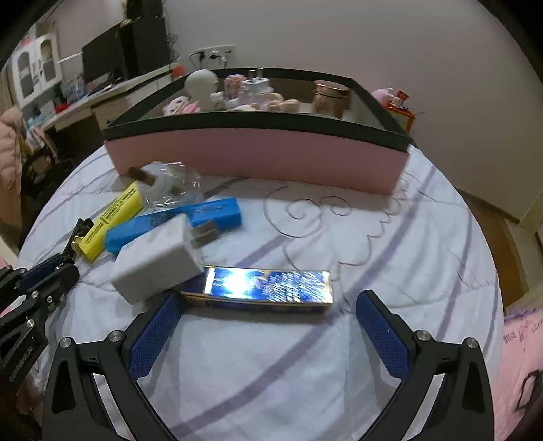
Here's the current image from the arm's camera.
### If I'm looking through this camera, how far away is the spot at pixel (286, 343) (mm)? Answer in JSON.
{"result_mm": 95}

### If I'm looking through this camera, how far away is the spot at pixel (224, 281) (mm)? Answer in JSON.
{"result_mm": 105}

### If I'm looking through this camera, how far away is the spot at pixel (237, 238) (mm)? Answer in JSON.
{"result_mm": 133}

